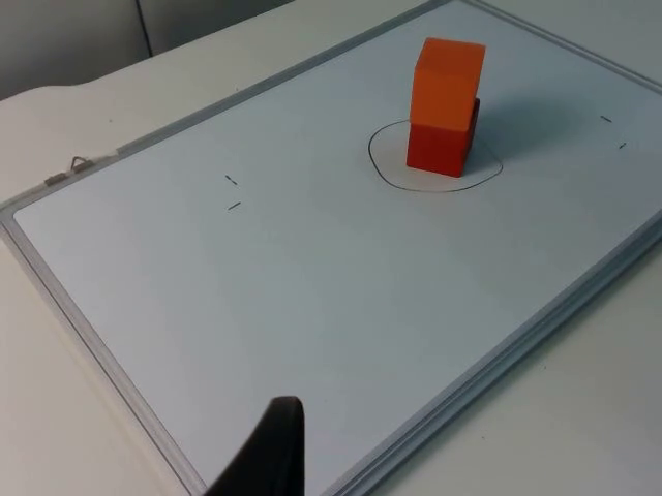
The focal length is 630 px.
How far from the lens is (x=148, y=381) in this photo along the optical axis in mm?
435

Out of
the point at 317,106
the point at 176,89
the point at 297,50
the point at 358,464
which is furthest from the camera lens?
the point at 297,50

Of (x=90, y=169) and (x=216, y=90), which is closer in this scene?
(x=90, y=169)

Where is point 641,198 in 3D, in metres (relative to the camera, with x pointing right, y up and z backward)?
(0.260, 0.051, -0.541)

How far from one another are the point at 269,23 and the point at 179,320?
450 millimetres

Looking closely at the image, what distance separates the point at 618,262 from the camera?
1.631 feet

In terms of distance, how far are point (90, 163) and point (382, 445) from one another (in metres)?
0.379

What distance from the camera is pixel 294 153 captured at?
0.590 meters

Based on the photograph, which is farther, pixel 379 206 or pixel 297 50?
pixel 297 50

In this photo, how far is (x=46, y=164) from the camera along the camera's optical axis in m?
0.602

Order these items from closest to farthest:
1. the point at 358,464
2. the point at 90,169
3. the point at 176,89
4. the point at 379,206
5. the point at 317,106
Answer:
the point at 358,464 → the point at 379,206 → the point at 90,169 → the point at 317,106 → the point at 176,89

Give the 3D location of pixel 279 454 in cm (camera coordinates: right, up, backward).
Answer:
(-0.8, -2.8, -9.1)

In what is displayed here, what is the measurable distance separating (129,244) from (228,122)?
17.5cm

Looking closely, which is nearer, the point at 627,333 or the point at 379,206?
the point at 627,333

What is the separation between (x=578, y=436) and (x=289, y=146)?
35.3cm

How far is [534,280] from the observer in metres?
0.485

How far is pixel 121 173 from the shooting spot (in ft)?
1.907

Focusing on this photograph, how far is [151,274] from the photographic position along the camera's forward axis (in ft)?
1.634

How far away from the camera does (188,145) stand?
1.987 ft

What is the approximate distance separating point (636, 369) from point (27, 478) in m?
0.402

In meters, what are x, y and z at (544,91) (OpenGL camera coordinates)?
(0.214, 0.171, -0.649)

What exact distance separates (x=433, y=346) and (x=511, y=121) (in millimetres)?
277

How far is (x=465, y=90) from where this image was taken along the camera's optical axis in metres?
0.490
